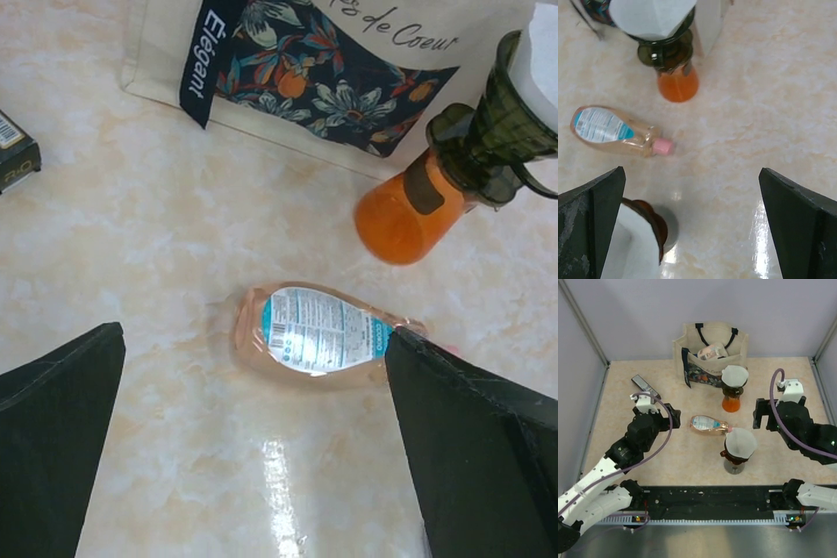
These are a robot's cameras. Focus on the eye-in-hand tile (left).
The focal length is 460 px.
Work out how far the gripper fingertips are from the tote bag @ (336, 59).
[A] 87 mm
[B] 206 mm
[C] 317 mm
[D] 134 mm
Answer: C
